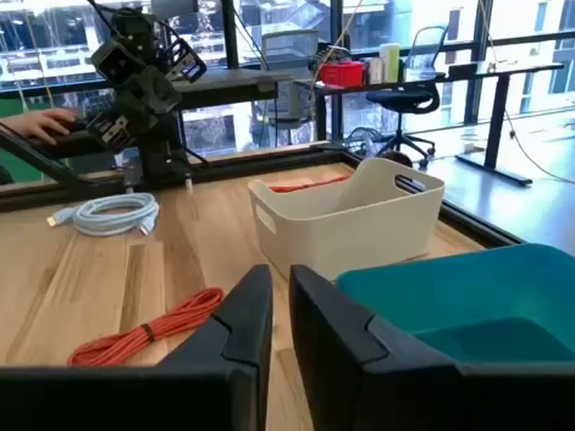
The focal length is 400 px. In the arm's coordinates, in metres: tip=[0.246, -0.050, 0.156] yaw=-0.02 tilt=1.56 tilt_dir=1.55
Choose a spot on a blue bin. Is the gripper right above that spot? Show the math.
Blue bin: at (506, 304)
Going straight down, the gripper lands: below the image
Error right in the image ≈ 0.194 m
Error up in the image ≈ 0.184 m
Image right, in the arm's axes = (cos(yaw), sin(yaw)) = (cos(-0.02), sin(-0.02)) = (1.000, -0.020)
Image up, in the arm's axes = (-sin(yaw), cos(yaw)) = (0.020, 1.000)
Move = error right × image right + error up × image up = 0.194 × (1.000, -0.020) + 0.184 × (0.020, 1.000) = (0.198, 0.180) m
Target = tip + move = (0.246, -0.050) + (0.198, 0.180) = (0.444, 0.130) m
Length of the move = √(0.198² + 0.180²) = 0.268 m
Lined up (within 0.02 m)? 0.268 ≥ 0.02, so no
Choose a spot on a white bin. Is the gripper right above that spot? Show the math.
White bin: at (349, 225)
Going straight down, the gripper lands: below the image
Error right in the image ≈ 0.080 m
Error up in the image ≈ 0.257 m
Image right, in the arm's axes = (cos(yaw), sin(yaw)) = (cos(-0.02), sin(-0.02)) = (1.000, -0.020)
Image up, in the arm's axes = (-sin(yaw), cos(yaw)) = (0.020, 1.000)
Move = error right × image right + error up × image up = 0.080 × (1.000, -0.020) + 0.257 × (0.020, 1.000) = (0.085, 0.255) m
Target = tip + move = (0.246, -0.050) + (0.085, 0.255) = (0.331, 0.205) m
Length of the move = √(0.085² + 0.255²) = 0.269 m
Lined up (within 0.02 m)? 0.269 ≥ 0.02, so no
